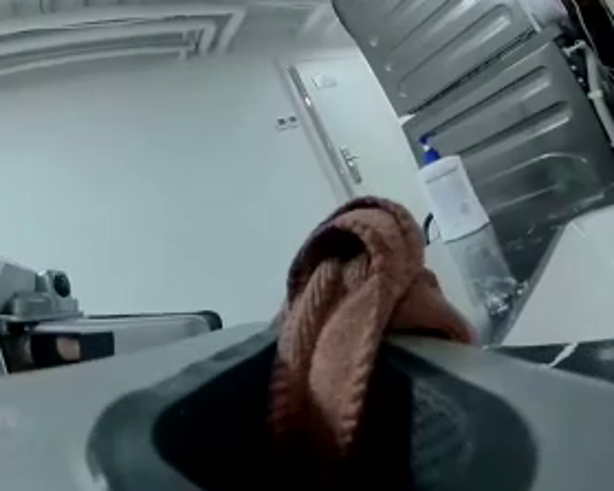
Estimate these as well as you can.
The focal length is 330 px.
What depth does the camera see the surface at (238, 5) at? 77.5 inches
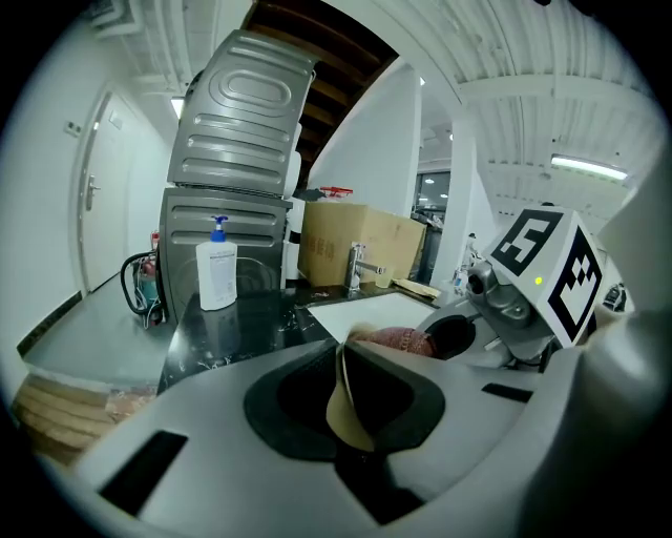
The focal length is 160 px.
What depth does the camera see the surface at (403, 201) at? 41.9 inches
